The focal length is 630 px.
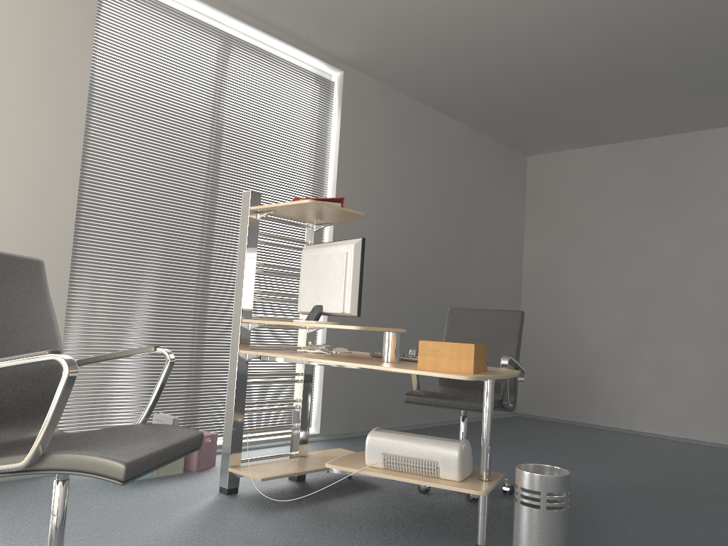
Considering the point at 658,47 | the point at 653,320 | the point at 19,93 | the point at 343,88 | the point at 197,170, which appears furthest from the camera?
the point at 653,320

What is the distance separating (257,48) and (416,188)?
196 cm

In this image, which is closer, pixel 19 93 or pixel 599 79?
pixel 19 93

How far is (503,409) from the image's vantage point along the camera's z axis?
3.49m

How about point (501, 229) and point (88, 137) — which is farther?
point (501, 229)

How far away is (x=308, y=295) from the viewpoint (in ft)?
10.6

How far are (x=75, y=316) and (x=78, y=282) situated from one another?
0.19 meters

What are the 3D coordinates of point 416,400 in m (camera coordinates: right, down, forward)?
(0.29, 0.70, 3.45)

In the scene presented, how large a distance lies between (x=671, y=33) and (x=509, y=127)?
223 centimetres

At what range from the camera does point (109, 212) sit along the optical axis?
370 cm

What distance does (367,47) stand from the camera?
15.7ft

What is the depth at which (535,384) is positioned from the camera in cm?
701

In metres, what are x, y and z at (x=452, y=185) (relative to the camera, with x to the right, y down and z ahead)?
(0.87, -0.86, 6.22)

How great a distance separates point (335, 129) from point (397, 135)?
2.41 feet

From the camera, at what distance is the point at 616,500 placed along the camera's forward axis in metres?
3.57

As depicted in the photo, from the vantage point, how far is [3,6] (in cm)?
322

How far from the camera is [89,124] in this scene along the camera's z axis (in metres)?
3.62

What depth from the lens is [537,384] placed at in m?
7.00

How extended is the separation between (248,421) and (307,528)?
178 centimetres

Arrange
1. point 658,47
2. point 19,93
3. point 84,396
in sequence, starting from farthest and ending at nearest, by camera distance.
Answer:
point 658,47, point 84,396, point 19,93

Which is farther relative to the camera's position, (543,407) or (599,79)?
(543,407)

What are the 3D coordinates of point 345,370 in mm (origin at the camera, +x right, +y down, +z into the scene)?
(-146, 786, 5066)

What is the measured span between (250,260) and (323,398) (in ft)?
6.23
